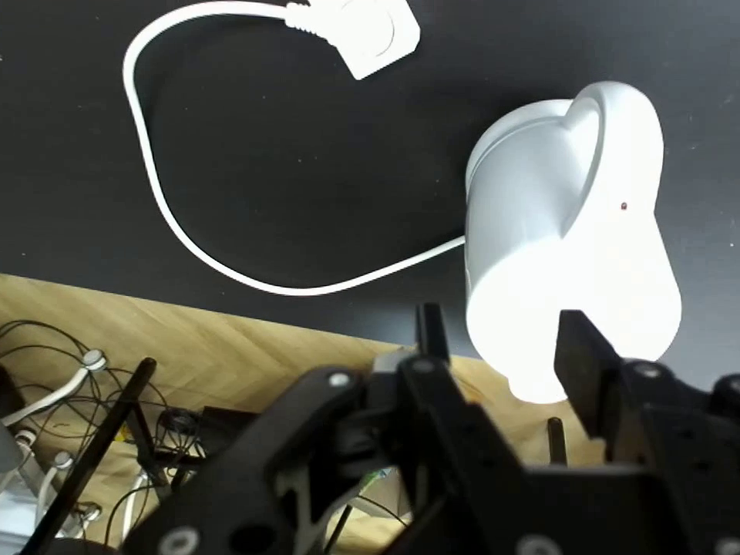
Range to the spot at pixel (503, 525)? 7.2 cm
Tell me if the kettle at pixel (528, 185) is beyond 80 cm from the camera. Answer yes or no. no
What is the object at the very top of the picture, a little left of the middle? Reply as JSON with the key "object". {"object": "white power plug"}
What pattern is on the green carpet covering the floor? The floor is light wood, not green carpet.
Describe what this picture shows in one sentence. A white appliance with a handle and a power cord lies on a black tabletop, with black gripper parts in front and a wooden floor with tangled cables below.
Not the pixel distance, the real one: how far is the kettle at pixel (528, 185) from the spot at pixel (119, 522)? 256.1 cm
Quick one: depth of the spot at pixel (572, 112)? 36.8 cm
